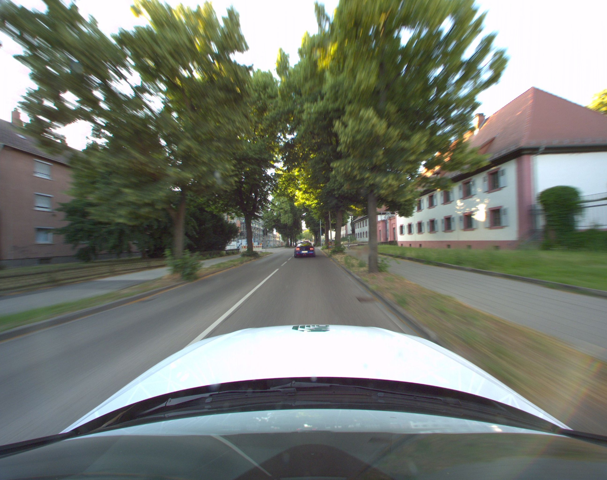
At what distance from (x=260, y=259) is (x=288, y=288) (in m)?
14.6

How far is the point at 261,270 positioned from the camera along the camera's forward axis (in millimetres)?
12549

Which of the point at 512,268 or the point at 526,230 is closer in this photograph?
the point at 512,268

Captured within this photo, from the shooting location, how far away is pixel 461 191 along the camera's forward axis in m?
22.1

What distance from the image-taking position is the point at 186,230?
69.3ft

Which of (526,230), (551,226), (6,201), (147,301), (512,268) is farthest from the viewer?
(6,201)

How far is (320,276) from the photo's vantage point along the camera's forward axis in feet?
32.8

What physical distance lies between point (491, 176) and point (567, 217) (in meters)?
6.57

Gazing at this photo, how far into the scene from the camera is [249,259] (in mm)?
20228

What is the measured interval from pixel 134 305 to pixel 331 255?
1477 cm

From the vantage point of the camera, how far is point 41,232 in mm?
19382

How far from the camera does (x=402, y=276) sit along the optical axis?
8.14 m

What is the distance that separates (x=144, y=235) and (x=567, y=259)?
84.0ft

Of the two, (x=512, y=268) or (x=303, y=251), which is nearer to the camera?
(x=512, y=268)

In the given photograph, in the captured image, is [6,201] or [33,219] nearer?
[6,201]

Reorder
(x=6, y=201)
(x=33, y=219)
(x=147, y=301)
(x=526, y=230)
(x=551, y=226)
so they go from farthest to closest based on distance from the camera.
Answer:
1. (x=33, y=219)
2. (x=6, y=201)
3. (x=526, y=230)
4. (x=551, y=226)
5. (x=147, y=301)

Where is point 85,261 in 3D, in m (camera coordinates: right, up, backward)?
(-19.04, -1.95, -19.45)

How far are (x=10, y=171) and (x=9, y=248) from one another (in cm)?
567

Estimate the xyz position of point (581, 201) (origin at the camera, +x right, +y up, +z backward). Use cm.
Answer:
(1528, 203, -1270)

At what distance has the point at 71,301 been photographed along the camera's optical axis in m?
6.51

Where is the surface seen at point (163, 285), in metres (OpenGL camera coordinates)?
(-5.39, -1.73, -8.46)

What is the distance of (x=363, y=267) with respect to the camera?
1133 cm

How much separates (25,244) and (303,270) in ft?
75.0
